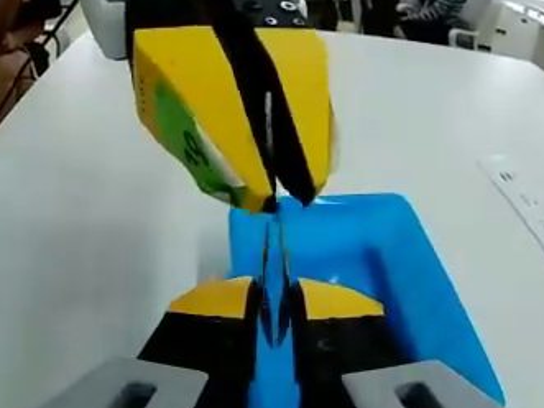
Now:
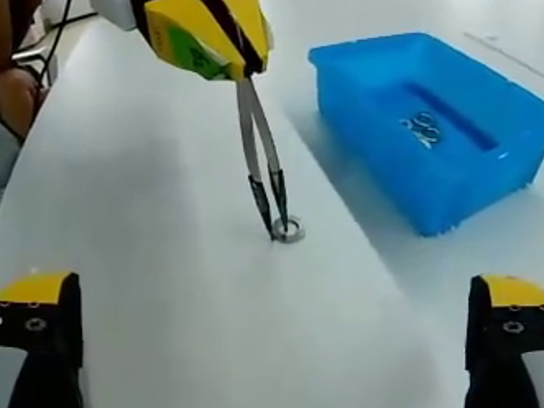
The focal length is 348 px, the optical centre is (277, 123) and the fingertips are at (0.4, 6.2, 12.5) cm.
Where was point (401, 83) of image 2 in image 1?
[360, 246]
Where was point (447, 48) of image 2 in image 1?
[418, 228]
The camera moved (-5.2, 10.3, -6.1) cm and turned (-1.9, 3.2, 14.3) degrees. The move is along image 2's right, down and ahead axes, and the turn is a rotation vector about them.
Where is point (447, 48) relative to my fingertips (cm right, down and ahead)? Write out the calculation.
In image 1: (418, 228)
Lens distortion: too large to triangulate
Depth by eye ≈ 26.6 cm
Right of the camera ≈ 14.5 cm
Down from the camera ≈ -6.4 cm
Offset = (right, down, depth) - fingertips = (14.5, -6.4, 26.6) - (0.4, 6.2, 12.5) = (14.1, -12.6, 14.1) cm
Between the fingers? no
